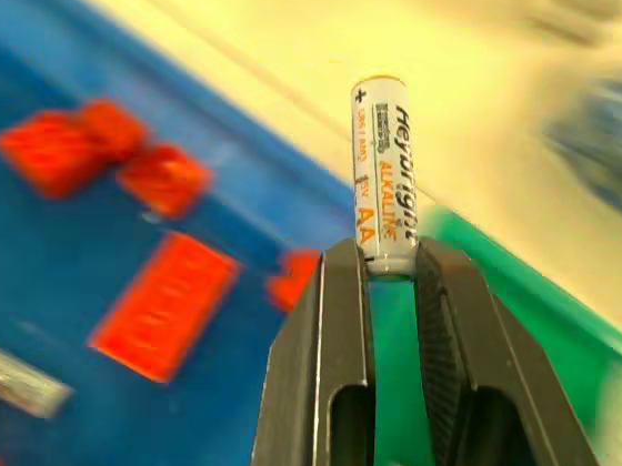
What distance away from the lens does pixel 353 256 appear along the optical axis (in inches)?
3.38

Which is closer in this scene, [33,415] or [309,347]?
[309,347]

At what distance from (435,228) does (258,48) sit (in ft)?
0.627

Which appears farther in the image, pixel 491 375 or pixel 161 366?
pixel 161 366

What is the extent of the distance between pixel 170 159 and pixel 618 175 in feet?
0.979

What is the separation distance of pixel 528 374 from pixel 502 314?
0.40 inches

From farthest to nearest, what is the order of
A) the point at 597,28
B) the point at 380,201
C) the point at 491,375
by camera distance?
the point at 597,28 > the point at 380,201 > the point at 491,375

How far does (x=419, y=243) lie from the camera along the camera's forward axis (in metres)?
0.097

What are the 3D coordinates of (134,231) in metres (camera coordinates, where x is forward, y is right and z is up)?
(0.215, -0.085, 0.001)

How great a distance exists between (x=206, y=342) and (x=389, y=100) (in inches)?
5.51

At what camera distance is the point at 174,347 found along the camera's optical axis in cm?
18.9

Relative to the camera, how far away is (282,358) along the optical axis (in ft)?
0.211

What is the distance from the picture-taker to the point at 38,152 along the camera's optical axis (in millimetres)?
207

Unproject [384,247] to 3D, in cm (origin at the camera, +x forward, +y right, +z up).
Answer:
(9.7, 1.6, -0.3)

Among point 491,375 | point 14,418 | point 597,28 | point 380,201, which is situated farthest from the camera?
point 597,28

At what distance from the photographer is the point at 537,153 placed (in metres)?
0.326

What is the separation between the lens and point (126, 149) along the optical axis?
0.218 meters

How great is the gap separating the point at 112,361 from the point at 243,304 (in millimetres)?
61

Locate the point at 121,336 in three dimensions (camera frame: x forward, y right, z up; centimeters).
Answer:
(18.4, -7.9, -4.3)

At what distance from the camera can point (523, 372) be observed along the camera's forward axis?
59mm

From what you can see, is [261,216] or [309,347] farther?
[261,216]

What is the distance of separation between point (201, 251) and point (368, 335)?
0.155 metres

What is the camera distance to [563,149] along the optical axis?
1.030ft
